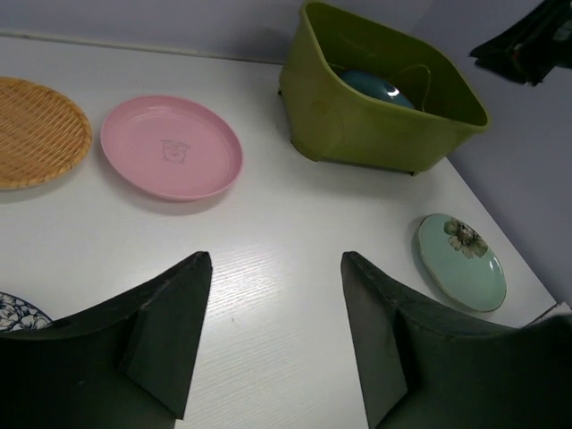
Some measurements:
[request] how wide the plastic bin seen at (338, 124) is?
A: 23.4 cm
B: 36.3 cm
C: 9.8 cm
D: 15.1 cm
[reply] B
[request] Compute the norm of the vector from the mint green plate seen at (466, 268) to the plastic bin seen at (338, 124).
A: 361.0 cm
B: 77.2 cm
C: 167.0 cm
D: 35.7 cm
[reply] D
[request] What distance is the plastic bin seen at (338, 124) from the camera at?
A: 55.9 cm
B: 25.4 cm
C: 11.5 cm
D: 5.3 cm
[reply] A
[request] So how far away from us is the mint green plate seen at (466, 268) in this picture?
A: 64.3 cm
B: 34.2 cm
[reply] A
